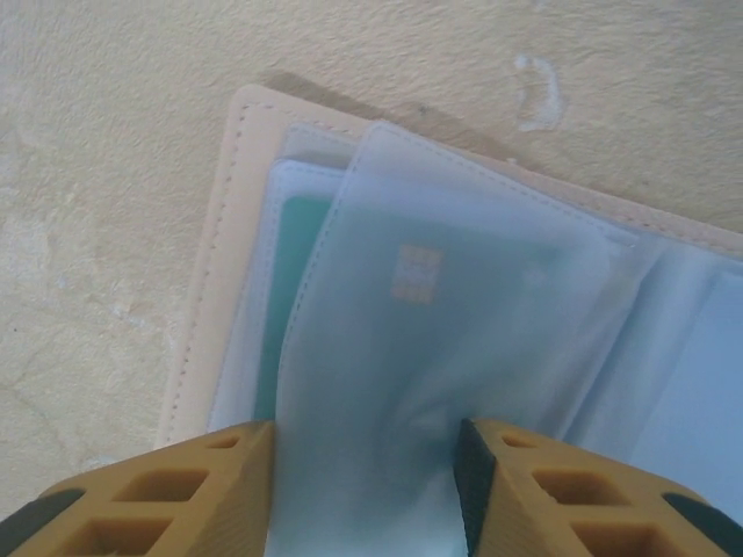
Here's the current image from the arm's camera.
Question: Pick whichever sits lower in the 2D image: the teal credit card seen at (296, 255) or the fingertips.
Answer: the fingertips

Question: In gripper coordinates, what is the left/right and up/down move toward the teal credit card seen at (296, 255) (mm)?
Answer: left by 16; up by 32

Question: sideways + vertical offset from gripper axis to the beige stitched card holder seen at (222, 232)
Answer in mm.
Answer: left by 34; up by 35

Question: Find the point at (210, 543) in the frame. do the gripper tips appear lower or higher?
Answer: higher

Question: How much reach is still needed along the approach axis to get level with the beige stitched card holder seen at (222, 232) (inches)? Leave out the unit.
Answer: 1.1

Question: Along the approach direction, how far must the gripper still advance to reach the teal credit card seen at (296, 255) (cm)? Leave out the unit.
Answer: 2.0

